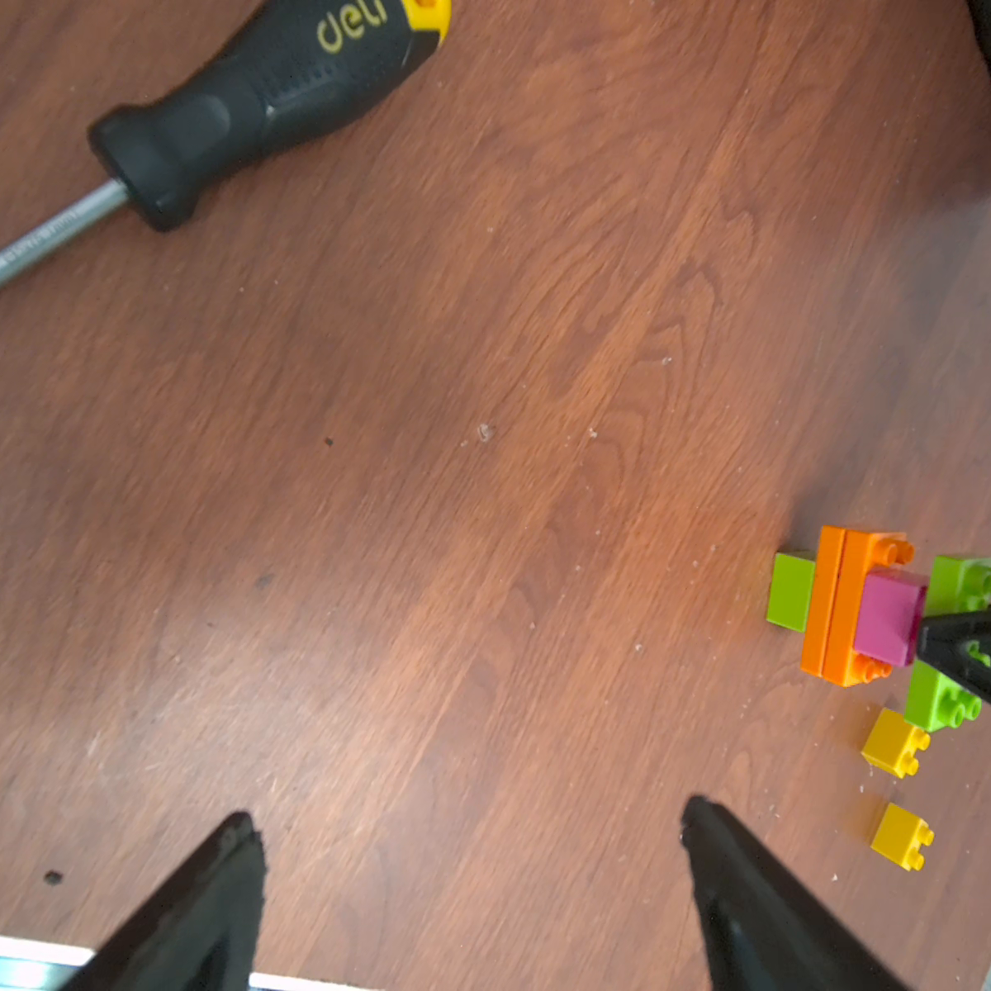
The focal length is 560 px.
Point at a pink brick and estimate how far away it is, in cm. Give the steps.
Pixel: (892, 590)
Edge pixels: (880, 660), (898, 570)
Apparent span = √((898 − 880)² + (660 − 570)²) = 92 px
True span ≈ 3.7 cm
Distance from the camera = focal length × true span ÷ apparent span = 560 × 3.7 ÷ 92 = 22.5 cm
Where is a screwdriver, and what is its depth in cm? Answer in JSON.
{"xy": [314, 59], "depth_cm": 12.0}
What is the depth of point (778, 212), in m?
0.234
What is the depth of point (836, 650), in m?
0.248
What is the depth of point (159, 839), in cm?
15.2
